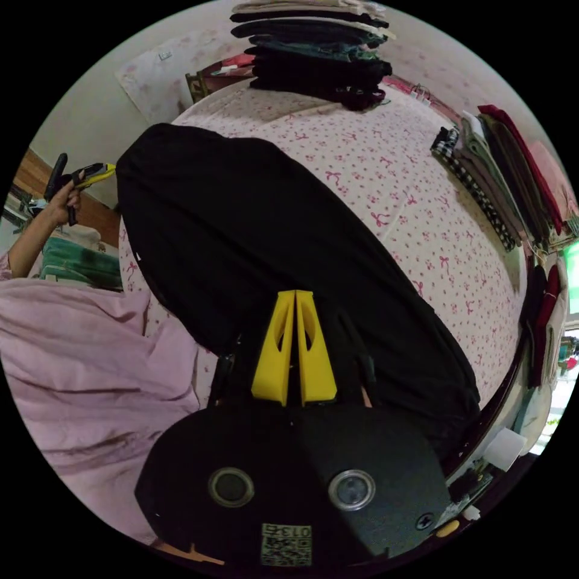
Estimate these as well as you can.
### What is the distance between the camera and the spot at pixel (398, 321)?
24.3 centimetres

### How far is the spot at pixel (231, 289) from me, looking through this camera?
25.1 centimetres

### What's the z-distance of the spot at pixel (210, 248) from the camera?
25.5 centimetres

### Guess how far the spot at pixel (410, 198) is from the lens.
27.9 centimetres

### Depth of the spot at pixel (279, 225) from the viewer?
25.8 centimetres

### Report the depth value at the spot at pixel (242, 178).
26.5 centimetres

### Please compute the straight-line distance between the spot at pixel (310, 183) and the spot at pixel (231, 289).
23.1 centimetres

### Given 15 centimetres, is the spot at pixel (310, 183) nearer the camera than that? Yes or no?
No

